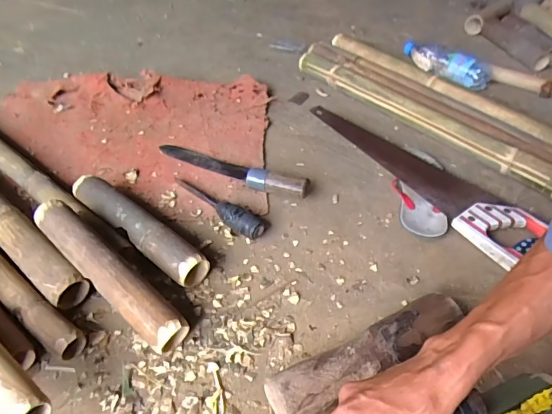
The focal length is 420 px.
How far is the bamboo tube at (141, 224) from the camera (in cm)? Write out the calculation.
Opposite edges: (80, 177), (203, 280)
Real size across the view ≈ 25.3 cm
Size in the image = √((203 - 80)² + (280 - 177)²) = 160 px
Depth = focal length × real size / size in the image = 420 × 25.3 / 160 = 66.4 cm
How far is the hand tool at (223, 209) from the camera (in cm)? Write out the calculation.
Opposite edges: (176, 181), (265, 229)
Real size across the view ≈ 17.5 cm
Size in the image = √((265 - 176)² + (229 - 181)²) = 101 px
Depth = focal length × real size / size in the image = 420 × 17.5 / 101 = 72.8 cm
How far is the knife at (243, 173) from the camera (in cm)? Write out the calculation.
Opposite edges: (159, 149), (308, 187)
Real size across the view ≈ 28.9 cm
Size in the image = √((308 - 159)² + (187 - 149)²) = 154 px
Depth = focal length × real size / size in the image = 420 × 28.9 / 154 = 78.8 cm
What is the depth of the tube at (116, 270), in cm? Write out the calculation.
Opposite edges: (40, 204), (180, 343)
Real size across the view ≈ 26.7 cm
Size in the image = √((180 - 40)² + (343 - 204)²) = 197 px
Depth = focal length × real size / size in the image = 420 × 26.7 / 197 = 56.9 cm
